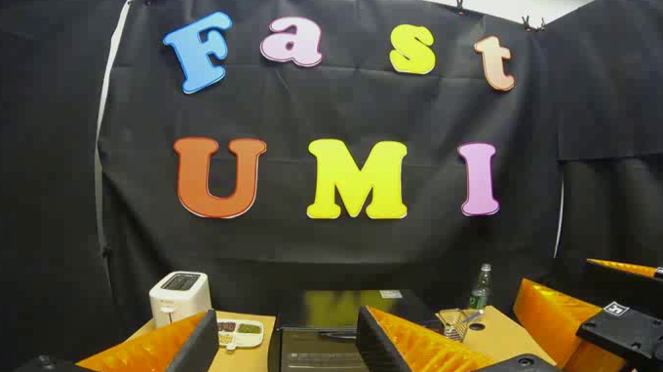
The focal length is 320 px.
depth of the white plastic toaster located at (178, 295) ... 23.8in
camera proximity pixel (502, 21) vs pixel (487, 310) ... pixel (487, 310)
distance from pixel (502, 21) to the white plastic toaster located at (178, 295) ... 61.9in
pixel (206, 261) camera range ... 34.8in
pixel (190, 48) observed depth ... 35.4in
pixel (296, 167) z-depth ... 37.0in
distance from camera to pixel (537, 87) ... 37.6in
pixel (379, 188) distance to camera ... 38.1in
